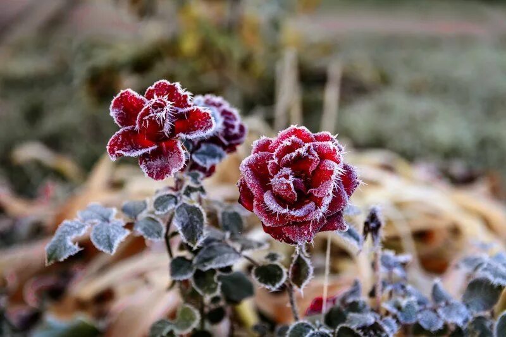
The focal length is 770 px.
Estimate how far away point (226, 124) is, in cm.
41.5
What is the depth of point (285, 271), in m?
0.392
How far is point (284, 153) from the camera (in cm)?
35.2
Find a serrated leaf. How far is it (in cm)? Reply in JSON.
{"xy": [215, 256], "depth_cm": 40.4}
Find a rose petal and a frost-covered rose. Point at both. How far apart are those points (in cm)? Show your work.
Rose petal: pixel (284, 211), depth ≈ 34.0 cm
Frost-covered rose: pixel (297, 184), depth ≈ 34.8 cm
Gap across the image ≈ 1.3 cm
Depth gap = 34.8 - 34.0 = 0.8 cm
Distance = √(gap across the image² + depth gap²) = √(1.3² + 0.8²) = 1.5 cm
